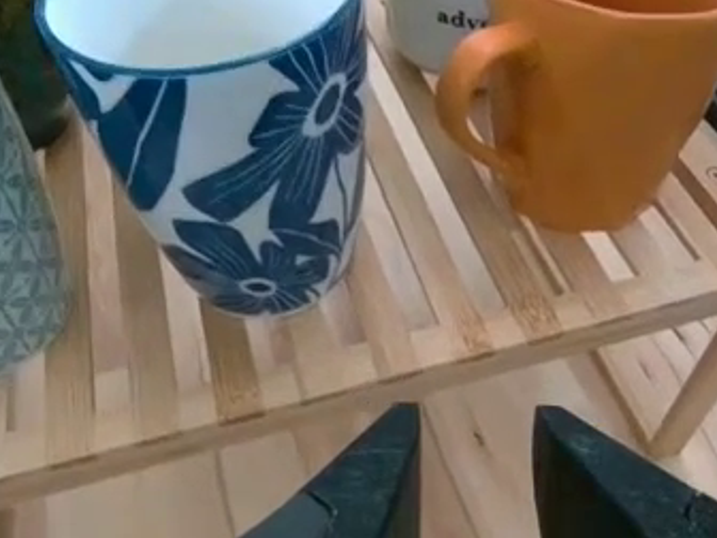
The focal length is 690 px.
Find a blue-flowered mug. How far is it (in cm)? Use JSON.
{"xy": [237, 107], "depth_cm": 17.0}
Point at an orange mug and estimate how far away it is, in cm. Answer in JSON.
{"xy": [630, 56], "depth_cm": 20.7}
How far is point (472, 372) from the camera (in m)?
0.256
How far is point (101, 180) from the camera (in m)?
0.306
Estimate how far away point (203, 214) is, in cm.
19.8
